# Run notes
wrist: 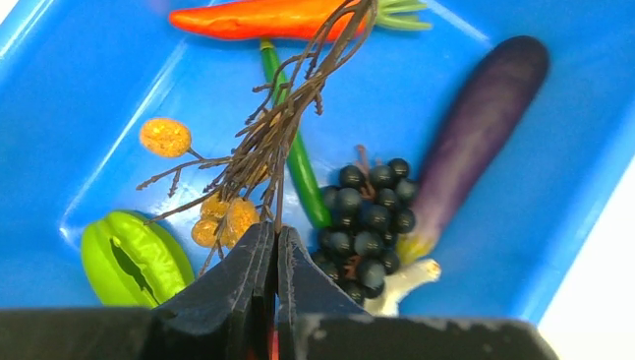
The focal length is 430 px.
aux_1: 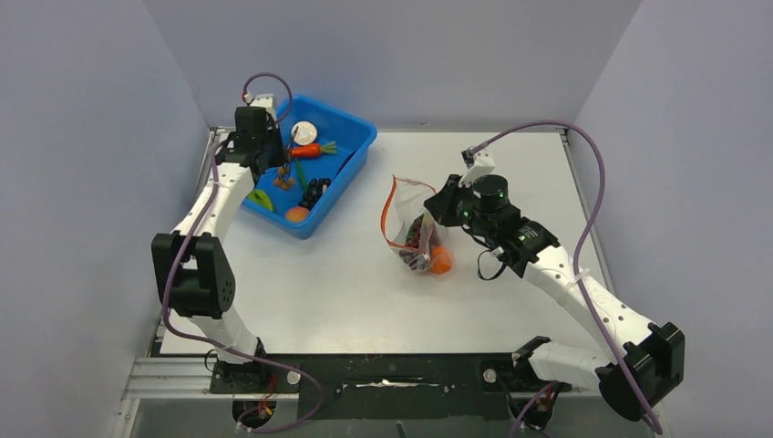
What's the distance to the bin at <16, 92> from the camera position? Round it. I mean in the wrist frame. 21 centimetres
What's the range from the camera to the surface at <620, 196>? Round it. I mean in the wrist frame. 37 centimetres
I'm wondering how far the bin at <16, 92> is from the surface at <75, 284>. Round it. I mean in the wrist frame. 13 centimetres
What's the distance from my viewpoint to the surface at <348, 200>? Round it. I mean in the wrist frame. 29 centimetres
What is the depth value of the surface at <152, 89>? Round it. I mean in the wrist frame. 32 centimetres
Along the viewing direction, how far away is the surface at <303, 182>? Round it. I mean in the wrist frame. 32 centimetres
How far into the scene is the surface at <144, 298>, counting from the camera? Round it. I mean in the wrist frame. 27 centimetres
